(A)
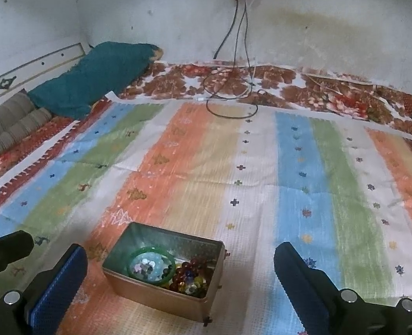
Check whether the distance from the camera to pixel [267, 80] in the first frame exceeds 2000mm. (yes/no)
No.
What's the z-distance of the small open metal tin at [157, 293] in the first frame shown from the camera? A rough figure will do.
248mm.
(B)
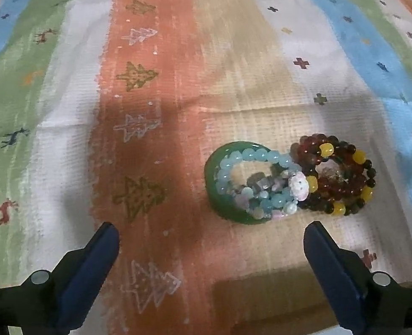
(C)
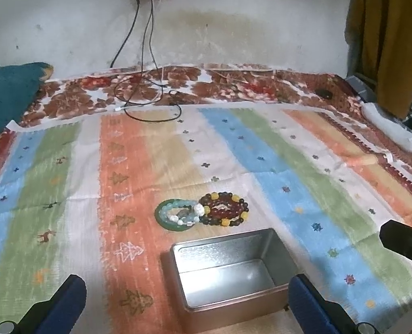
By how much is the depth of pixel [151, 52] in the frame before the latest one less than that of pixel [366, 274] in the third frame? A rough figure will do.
60mm.
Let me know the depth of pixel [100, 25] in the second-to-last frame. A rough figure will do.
282mm.
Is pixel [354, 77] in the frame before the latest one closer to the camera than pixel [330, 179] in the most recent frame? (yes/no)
Yes.
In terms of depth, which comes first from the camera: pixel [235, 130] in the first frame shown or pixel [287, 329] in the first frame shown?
Pixel [287, 329] in the first frame shown.
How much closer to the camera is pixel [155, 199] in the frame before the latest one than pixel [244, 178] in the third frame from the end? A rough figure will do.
304mm.
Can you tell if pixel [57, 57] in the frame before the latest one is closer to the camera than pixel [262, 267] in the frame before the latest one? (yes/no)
No.
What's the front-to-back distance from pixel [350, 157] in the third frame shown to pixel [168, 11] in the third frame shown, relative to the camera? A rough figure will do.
256mm.
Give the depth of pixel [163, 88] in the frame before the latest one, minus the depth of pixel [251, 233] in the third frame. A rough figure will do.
-61mm.
